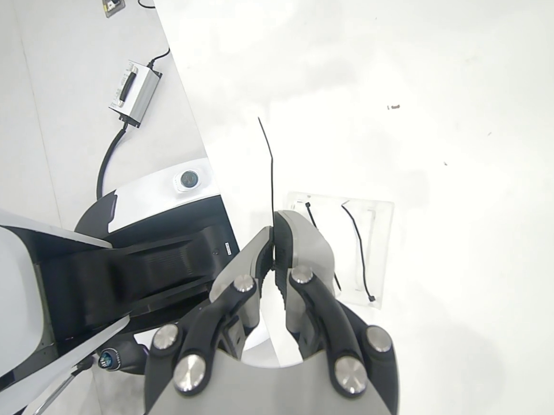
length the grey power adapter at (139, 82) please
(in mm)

280 millimetres.

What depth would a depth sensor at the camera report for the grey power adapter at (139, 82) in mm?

998 millimetres.

